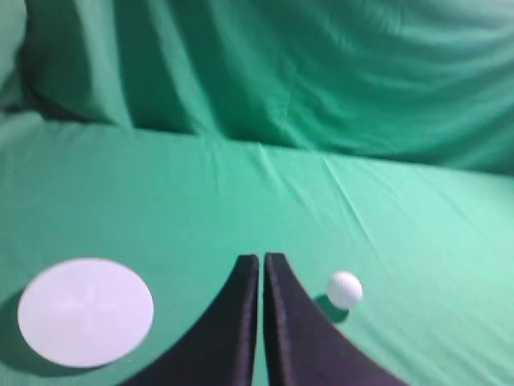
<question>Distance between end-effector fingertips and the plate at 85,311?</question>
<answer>31.2 cm</answer>
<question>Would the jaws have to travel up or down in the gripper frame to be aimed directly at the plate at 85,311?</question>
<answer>down</answer>
